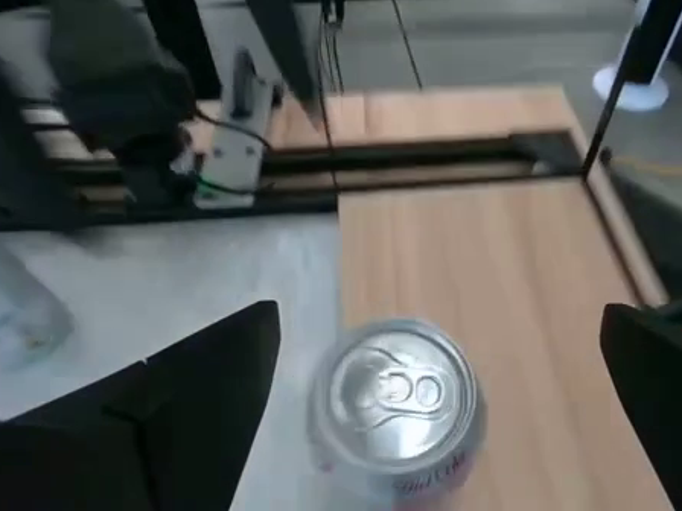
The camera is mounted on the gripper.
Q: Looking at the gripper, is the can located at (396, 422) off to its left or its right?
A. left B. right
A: A
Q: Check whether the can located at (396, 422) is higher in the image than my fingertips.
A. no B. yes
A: A
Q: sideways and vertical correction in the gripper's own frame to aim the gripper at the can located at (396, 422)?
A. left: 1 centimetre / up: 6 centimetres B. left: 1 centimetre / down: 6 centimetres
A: B
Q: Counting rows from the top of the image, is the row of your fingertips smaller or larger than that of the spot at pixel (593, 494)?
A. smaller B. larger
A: A
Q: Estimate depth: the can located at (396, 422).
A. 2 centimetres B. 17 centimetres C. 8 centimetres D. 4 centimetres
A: B
